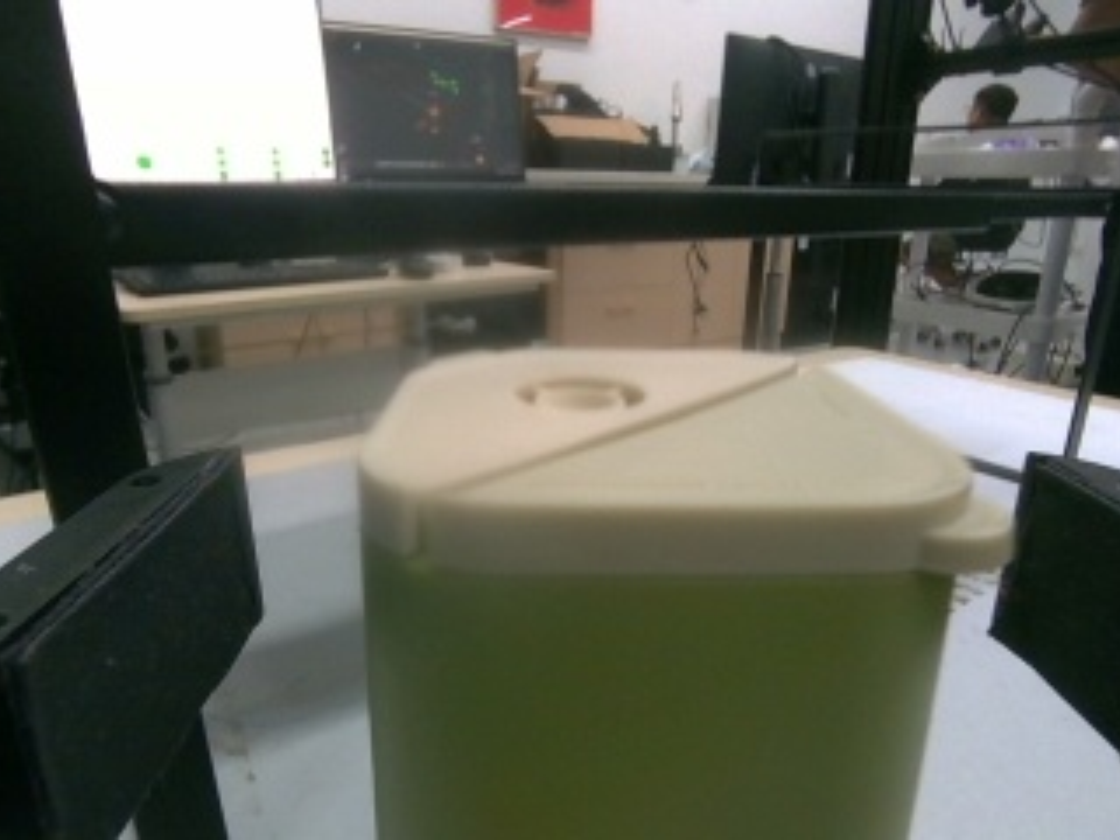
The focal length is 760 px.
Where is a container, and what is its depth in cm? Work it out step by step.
Position in the image: (663, 596)
Opposite edges: (365, 595), (950, 595)
Span in pixels = 950 - 365 = 585 px
True span ≈ 5.4 cm
Distance from the camera = focal length * true span / span in pixels = 760 * 5.4 / 585 = 7.0 cm
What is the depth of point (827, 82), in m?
1.98
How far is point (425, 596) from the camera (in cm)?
6.7
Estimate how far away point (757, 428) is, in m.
0.08
